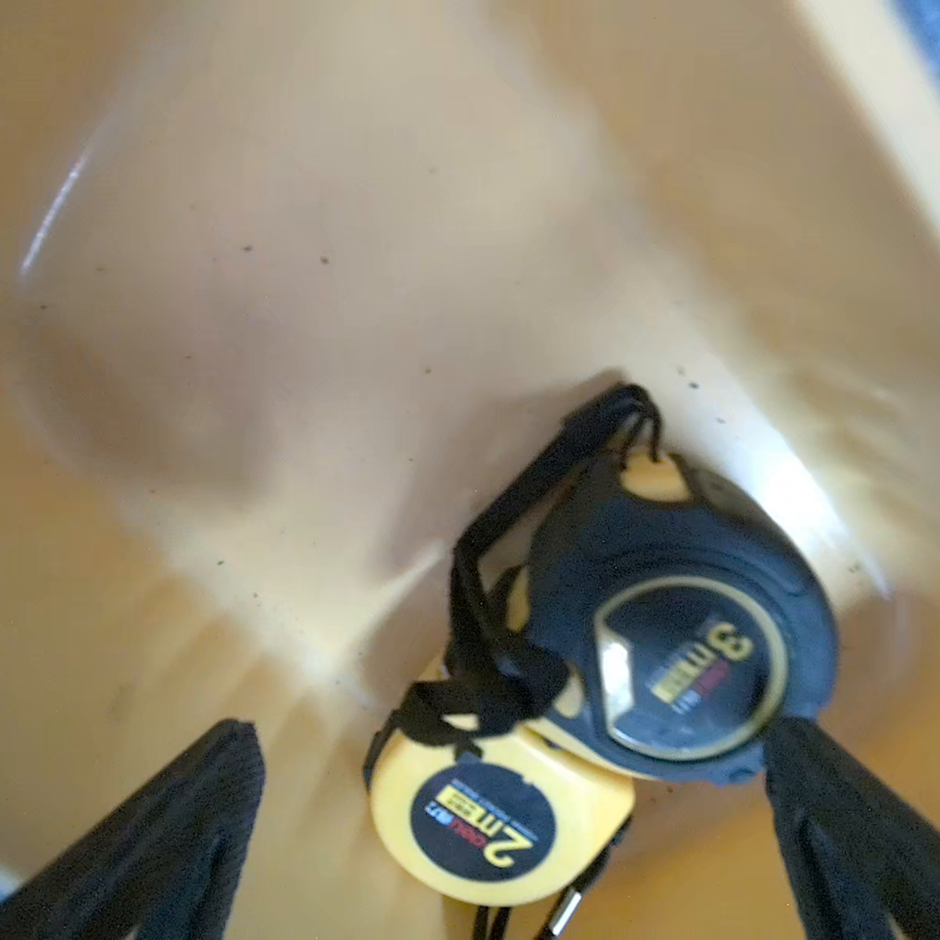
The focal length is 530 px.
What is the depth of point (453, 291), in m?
0.115
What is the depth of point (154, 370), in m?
0.125
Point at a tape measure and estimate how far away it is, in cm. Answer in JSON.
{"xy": [632, 651], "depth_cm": 10.0}
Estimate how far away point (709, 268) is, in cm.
11.1
